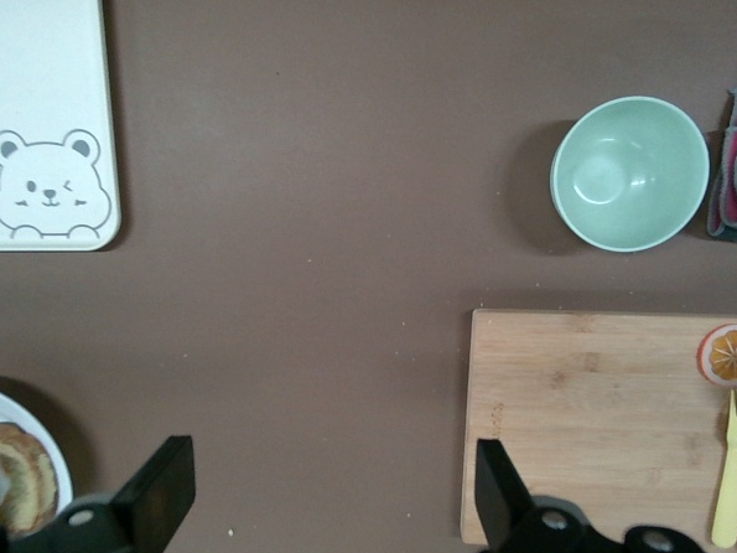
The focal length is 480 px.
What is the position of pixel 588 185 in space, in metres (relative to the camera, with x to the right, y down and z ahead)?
(0.192, -0.079, 0.415)

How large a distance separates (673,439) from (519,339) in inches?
6.95

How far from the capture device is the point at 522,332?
43.7 centimetres

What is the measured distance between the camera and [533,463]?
45.6 centimetres

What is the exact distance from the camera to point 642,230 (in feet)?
1.295

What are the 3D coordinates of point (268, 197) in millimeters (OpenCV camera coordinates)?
(-93, -73, 446)

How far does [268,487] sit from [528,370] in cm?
28.8

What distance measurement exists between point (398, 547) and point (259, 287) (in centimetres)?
30.4

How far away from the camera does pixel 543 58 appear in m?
0.413

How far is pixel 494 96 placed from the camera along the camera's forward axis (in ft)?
1.379

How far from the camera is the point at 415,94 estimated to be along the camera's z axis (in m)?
0.424

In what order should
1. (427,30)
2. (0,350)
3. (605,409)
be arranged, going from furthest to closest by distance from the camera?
(0,350) → (605,409) → (427,30)

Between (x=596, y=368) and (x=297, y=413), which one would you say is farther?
(x=297, y=413)

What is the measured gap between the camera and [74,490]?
50.7 centimetres

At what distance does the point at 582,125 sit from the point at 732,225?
15.2cm

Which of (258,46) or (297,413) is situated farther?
(297,413)

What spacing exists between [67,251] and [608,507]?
583mm

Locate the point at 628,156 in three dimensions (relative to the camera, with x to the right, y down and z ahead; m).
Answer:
(0.222, -0.102, 0.406)

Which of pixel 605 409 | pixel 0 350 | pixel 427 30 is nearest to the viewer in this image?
pixel 427 30

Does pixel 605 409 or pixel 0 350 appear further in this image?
pixel 0 350

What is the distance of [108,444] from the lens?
496 millimetres

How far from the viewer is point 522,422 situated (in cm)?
45.0

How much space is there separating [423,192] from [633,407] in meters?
0.279
